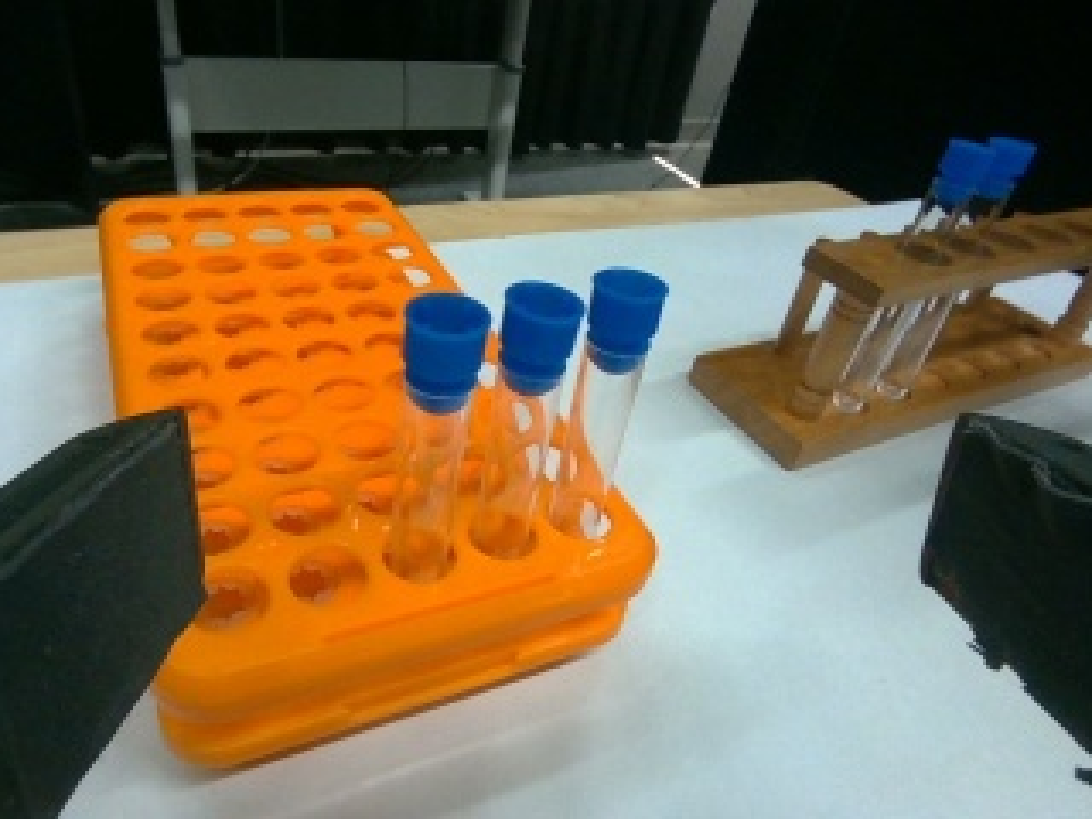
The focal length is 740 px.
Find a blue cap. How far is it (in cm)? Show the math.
Location: (448, 319)
Opposite edges: (447, 295), (447, 411)
Size in pixels = 411 − 295 = 116 px
True size ≈ 2.2 cm
Distance = focal length × true size ÷ size in pixels = 740 × 2.2 ÷ 116 = 14.0 cm
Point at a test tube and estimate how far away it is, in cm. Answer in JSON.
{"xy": [629, 291], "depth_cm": 15.7}
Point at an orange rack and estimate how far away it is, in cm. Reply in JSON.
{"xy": [264, 281], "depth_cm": 27.2}
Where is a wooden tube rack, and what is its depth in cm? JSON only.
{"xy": [1004, 353], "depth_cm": 38.4}
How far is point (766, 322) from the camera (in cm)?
40.7
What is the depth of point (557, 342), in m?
0.145
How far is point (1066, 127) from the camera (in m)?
0.988
